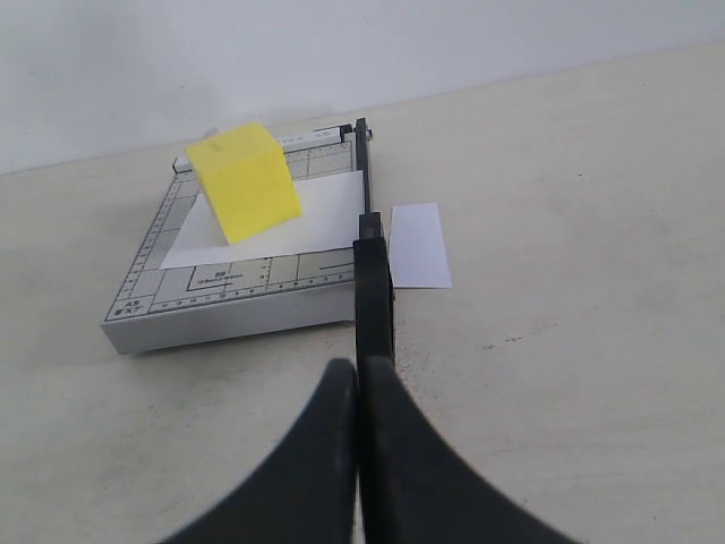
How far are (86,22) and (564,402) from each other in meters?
0.589

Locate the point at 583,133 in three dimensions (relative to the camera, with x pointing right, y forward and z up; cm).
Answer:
(20.5, 51.6, 10.6)

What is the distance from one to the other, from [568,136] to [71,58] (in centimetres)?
52.8

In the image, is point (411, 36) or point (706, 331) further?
point (411, 36)

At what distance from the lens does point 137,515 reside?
296mm

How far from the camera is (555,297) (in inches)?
14.17

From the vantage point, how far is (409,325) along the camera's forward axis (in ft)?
1.198

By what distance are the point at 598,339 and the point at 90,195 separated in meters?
0.534

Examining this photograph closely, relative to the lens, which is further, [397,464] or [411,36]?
[411,36]

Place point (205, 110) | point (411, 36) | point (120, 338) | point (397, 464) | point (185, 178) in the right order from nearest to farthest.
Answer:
point (397, 464) < point (120, 338) < point (185, 178) < point (411, 36) < point (205, 110)

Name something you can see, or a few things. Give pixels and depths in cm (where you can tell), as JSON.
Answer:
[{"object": "yellow cube", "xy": [244, 183], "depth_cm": 39.5}, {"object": "white paper", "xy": [318, 217], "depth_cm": 42.2}, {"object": "cut-off white strip", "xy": [418, 245], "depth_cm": 43.2}, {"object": "cutter blade", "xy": [373, 273]}]

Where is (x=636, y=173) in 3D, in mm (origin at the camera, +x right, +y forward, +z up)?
(220, 450, 59)

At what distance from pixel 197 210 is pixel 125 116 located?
0.275 m

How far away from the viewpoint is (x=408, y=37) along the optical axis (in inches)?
23.98

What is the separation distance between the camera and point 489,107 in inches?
23.62

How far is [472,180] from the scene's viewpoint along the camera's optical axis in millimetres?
490

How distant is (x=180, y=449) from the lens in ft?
1.061

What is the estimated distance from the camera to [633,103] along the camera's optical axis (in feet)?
1.782
